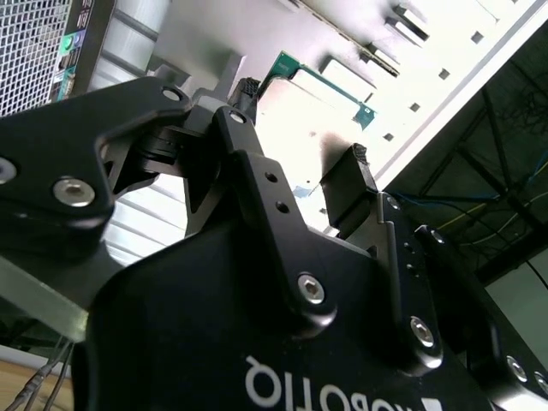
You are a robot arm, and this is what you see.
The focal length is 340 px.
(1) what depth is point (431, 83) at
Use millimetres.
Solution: The depth is 342 mm.
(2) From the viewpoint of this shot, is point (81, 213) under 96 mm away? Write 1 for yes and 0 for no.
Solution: 1
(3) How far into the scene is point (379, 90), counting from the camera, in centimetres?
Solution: Somewhere near 34.5 cm.
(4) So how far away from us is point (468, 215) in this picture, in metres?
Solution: Looks like 1.443 m.
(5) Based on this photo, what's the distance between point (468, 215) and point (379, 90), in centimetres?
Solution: Looks like 132.9 cm.
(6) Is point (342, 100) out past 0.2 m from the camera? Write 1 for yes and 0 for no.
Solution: 0
